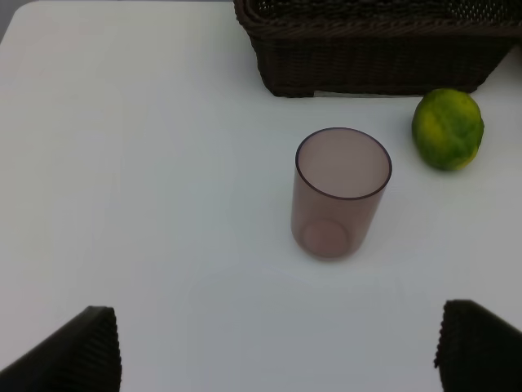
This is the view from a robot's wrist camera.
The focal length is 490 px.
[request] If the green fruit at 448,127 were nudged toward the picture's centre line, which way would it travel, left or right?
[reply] Left.
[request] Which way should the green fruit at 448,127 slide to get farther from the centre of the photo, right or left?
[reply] Right.
